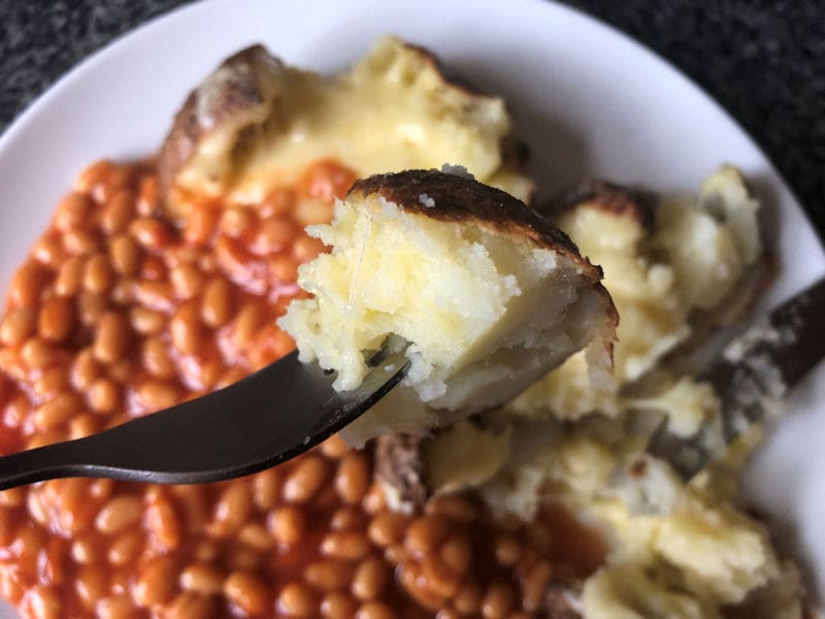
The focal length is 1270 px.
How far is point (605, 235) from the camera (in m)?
0.279
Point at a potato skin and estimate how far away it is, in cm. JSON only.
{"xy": [470, 207], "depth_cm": 20.0}
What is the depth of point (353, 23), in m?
0.306
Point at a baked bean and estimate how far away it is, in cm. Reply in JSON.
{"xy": [164, 524], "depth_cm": 26.8}
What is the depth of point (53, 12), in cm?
33.6
